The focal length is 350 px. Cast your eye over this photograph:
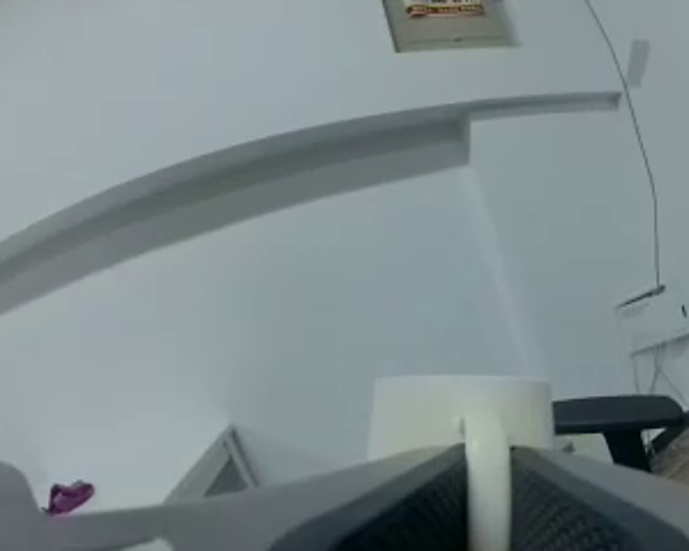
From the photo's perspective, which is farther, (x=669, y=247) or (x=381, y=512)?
(x=669, y=247)

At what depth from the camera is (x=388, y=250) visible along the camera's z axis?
3.482 ft

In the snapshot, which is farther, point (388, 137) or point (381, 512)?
point (388, 137)

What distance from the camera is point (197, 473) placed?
0.792m

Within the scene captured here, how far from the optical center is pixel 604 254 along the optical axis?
93.4 centimetres

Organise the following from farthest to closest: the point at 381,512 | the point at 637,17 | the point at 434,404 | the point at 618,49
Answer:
the point at 618,49
the point at 637,17
the point at 434,404
the point at 381,512

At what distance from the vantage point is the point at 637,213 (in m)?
0.906

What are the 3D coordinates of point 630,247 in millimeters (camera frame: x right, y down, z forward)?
(957, -102, 912)

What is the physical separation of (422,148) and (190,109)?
687 millimetres

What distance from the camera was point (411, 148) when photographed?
1.065 meters

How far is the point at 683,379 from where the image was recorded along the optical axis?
846mm

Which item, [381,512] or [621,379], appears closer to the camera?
[381,512]

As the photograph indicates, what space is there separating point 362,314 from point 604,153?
39.21 inches

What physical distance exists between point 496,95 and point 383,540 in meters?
1.134

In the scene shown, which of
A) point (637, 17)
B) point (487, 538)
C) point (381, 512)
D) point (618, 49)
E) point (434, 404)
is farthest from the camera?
point (618, 49)

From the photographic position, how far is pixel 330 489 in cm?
8.2

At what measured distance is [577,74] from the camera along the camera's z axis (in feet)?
2.986

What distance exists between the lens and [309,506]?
0.074m

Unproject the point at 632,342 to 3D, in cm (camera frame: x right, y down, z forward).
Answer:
(96.1, 24.5, 89.9)

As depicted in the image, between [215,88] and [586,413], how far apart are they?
1.169 metres

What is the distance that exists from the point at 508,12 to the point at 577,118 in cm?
46.9

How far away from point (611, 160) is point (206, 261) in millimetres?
1361

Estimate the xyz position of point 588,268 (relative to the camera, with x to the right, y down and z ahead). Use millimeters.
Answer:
(787, -25, 946)
